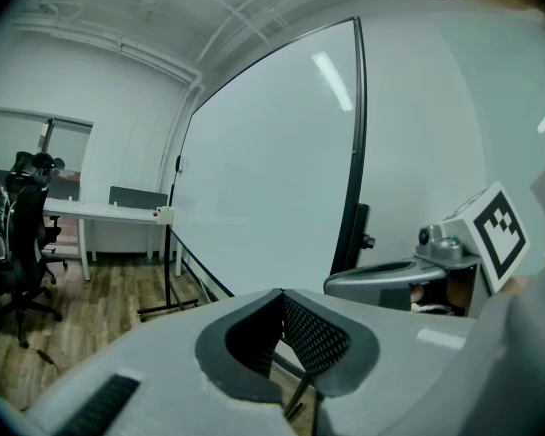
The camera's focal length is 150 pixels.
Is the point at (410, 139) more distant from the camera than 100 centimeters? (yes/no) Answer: No
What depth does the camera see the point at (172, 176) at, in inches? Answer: Around 82.2 inches
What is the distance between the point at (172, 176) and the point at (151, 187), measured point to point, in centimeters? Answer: Around 35.7 centimeters
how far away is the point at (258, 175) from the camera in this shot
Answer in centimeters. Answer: Around 38.8 centimeters
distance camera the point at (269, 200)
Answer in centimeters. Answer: Around 35.7 centimeters
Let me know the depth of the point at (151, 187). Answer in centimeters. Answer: Around 188.6 centimeters
